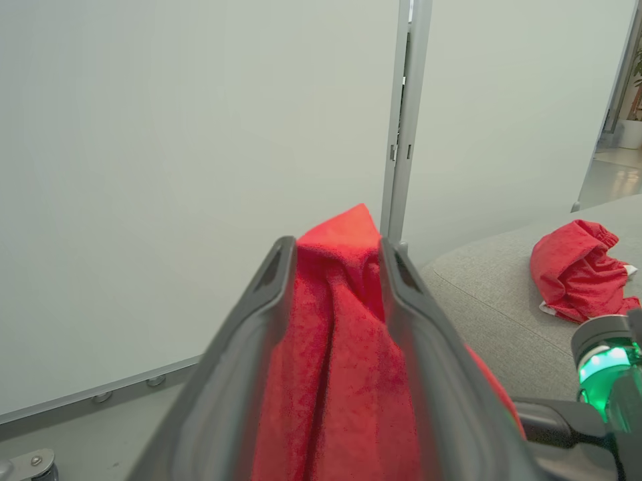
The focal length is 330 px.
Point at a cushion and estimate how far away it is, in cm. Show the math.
Location: (577, 270)
Opposite edges: (538, 290), (617, 259)
Apparent size = √((617 - 538)² + (290 - 259)²) = 85 px
Physical size ≈ 10.9 cm
Distance = focal length · physical size / apparent size = 330 · 10.9 / 85 = 42.3 cm
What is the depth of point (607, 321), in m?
0.18
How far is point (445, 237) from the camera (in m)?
0.99
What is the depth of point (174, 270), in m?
0.66
